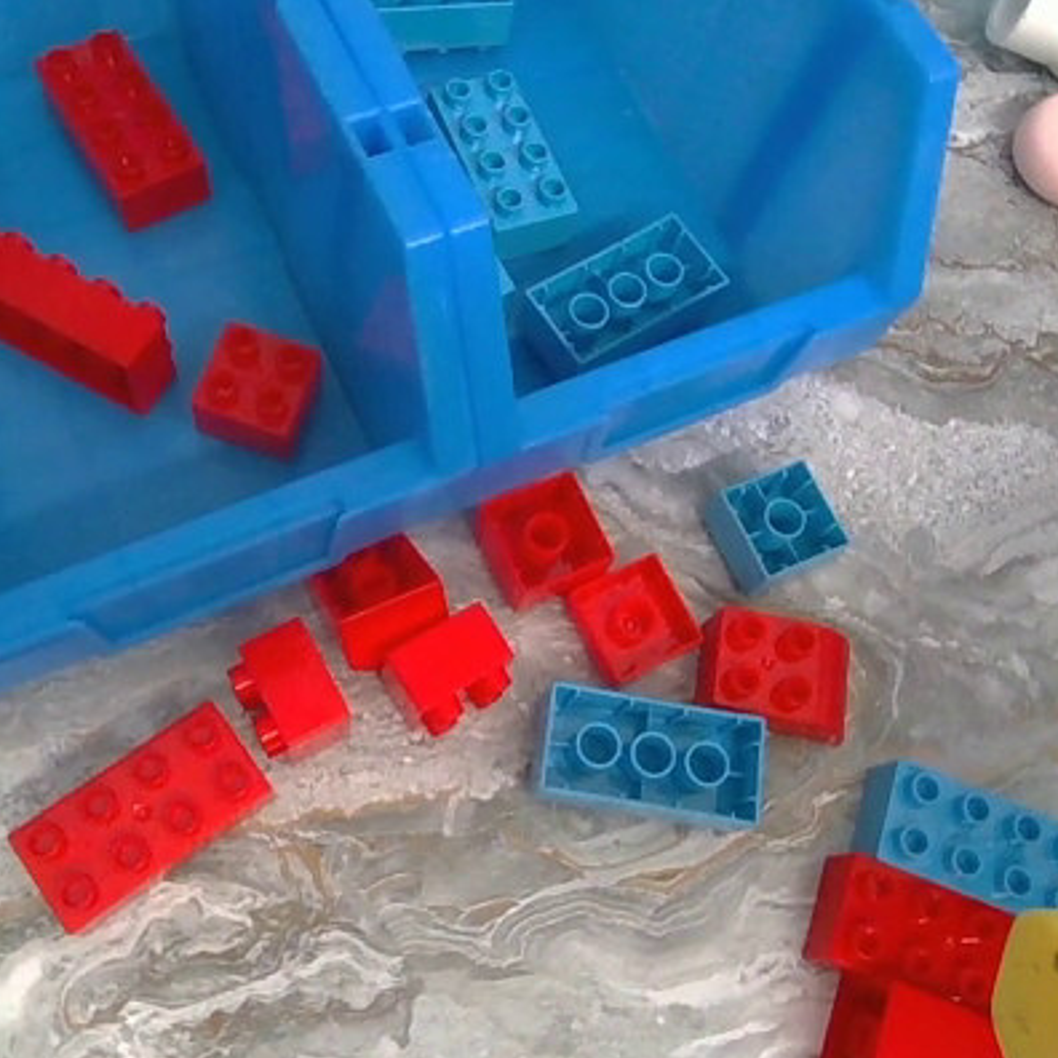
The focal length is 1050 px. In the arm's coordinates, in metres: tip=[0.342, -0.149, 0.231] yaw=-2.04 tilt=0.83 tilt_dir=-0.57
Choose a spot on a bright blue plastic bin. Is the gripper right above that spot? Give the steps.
Bright blue plastic bin: at (749, 86)
Where the gripper would land: (394, 982)
Gap right in the image ~ 0.106 m
Gap up in the image ~ 0.267 m
Image right, in the arm's axes = (cos(yaw), sin(yaw)) = (cos(-2.04), sin(-2.04)) = (-0.452, -0.892)
Image up, in the arm's axes = (-sin(yaw), cos(yaw)) = (0.892, -0.452)
Move = gap right * image right + gap up * image up = 0.106 * (-0.452, -0.892) + 0.267 * (0.892, -0.452) = (0.190, -0.215) m
Target = tip + move = (0.342, -0.149) + (0.190, -0.215) = (0.532, -0.364) m
Distance to move = sqrt(0.190**2 + (-0.215)**2) = 0.287 m
Lined up (within 0.02 m)? 0.287 >= 0.02, so no
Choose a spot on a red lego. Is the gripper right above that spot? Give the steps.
Red lego: at (191, 781)
Where the gripper would land: (394, 982)
Gap right in the image ~ -0.057 m
Gap up in the image ~ 0.051 m
Image right, in the arm's axes = (cos(yaw), sin(yaw)) = (cos(-2.04), sin(-2.04)) = (-0.452, -0.892)
Image up, in the arm's axes = (-sin(yaw), cos(yaw)) = (0.892, -0.452)
Move = gap right * image right + gap up * image up = -0.057 * (-0.452, -0.892) + 0.051 * (0.892, -0.452) = (0.071, 0.028) m
Target = tip + move = (0.342, -0.149) + (0.071, 0.028) = (0.413, -0.121) m
Distance to move = sqrt(0.071**2 + 0.028**2) = 0.076 m
Lined up (within 0.02 m)? 0.076 >= 0.02, so no
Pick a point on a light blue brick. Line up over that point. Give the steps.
Light blue brick: at (658, 760)
Where the gripper would land: (394, 982)
Gap right in the image ~ 0.075 m
Gap up in the image ~ 0.059 m
Image right, in the arm's axes = (cos(yaw), sin(yaw)) = (cos(-2.04), sin(-2.04)) = (-0.452, -0.892)
Image up, in the arm's axes = (-sin(yaw), cos(yaw)) = (0.892, -0.452)
Move = gap right * image right + gap up * image up = 0.075 * (-0.452, -0.892) + 0.059 * (0.892, -0.452) = (0.019, -0.094) m
Target = tip + move = (0.342, -0.149) + (0.019, -0.094) = (0.361, -0.243) m
Distance to move = sqrt(0.019**2 + (-0.094)**2) = 0.096 m
Lined up before the move (within 0.02 m)? 0.096 >= 0.02, so no
